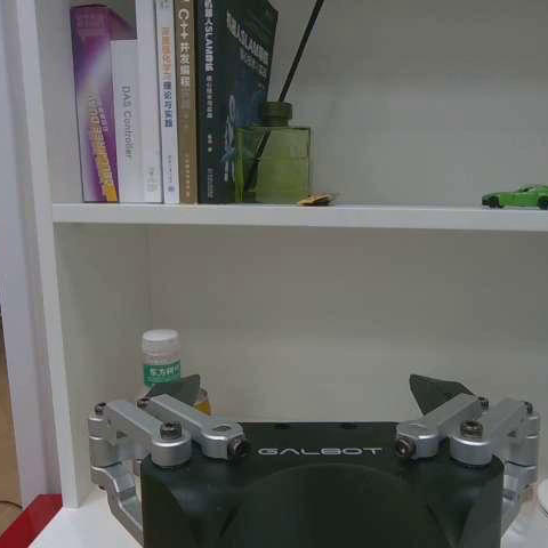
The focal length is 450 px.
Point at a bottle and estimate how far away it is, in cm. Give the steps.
Position in the image: (272, 170)
Opposite edges: (238, 152), (309, 152)
Size in the image = 309 − 238 = 71 px
Real size ≈ 8.5 cm
Depth = focal length × real size / size in the image = 450 × 8.5 / 71 = 53.9 cm
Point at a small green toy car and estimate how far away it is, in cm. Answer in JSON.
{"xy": [540, 196], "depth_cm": 45.0}
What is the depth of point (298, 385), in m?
0.710
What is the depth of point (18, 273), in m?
0.726
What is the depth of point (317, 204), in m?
0.459
